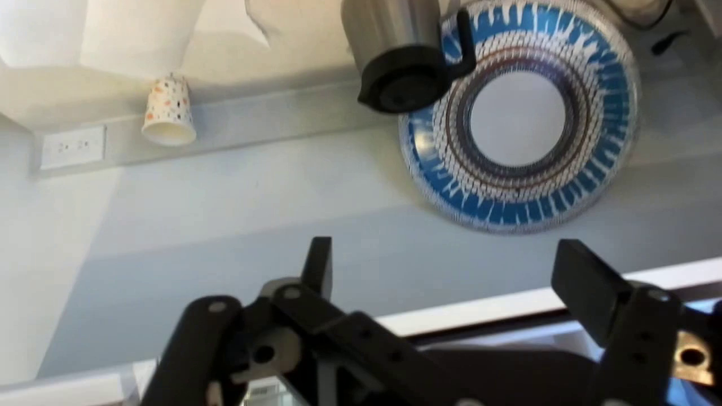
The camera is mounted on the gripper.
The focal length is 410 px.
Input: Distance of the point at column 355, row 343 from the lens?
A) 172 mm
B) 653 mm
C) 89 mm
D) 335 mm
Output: C
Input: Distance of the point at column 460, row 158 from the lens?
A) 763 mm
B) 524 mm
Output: A
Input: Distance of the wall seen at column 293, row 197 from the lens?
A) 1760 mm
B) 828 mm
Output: B
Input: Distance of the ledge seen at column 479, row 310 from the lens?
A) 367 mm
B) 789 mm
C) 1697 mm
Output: A
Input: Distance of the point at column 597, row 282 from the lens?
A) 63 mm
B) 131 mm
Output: B
